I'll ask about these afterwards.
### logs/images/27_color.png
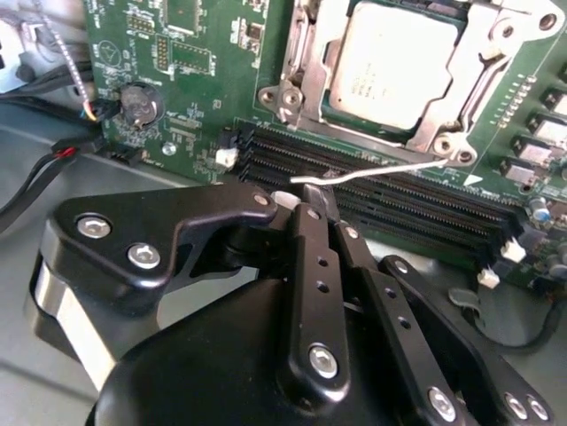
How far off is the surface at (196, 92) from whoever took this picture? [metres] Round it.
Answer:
approx. 0.17 meters
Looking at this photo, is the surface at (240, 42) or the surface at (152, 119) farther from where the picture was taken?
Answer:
the surface at (152, 119)
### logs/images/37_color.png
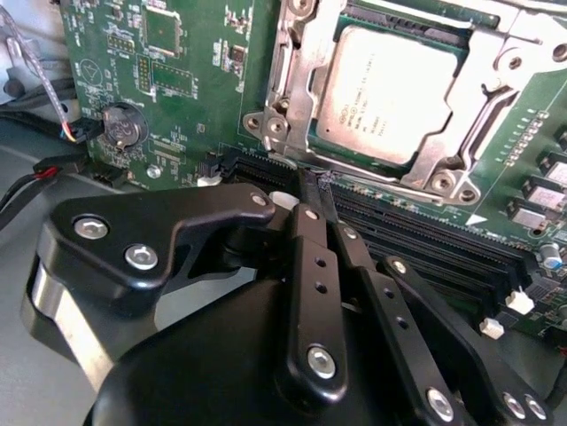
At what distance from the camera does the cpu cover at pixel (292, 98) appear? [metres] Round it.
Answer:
approx. 0.13 meters
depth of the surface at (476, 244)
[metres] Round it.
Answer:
approx. 0.15 meters
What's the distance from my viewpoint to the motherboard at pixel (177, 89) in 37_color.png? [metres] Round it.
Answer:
approx. 0.16 meters
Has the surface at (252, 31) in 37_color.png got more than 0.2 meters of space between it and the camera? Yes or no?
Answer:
no
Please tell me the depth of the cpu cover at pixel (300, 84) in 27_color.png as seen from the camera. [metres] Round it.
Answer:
approx. 0.15 meters
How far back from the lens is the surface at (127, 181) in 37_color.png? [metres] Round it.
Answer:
approx. 0.20 meters
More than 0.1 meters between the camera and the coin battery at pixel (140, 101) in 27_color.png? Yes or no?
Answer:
yes
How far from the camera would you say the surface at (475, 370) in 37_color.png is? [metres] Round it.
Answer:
approx. 0.09 meters
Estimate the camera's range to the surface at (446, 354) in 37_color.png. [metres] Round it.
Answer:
approx. 0.09 meters
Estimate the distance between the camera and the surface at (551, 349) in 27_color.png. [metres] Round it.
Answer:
approx. 0.17 meters
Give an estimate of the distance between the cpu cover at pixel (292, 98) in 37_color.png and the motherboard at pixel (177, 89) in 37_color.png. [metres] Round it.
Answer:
approx. 0.06 meters
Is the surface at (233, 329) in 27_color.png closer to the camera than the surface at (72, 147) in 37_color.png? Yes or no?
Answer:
yes
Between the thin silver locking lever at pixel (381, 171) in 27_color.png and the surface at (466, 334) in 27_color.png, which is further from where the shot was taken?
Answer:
the thin silver locking lever at pixel (381, 171) in 27_color.png
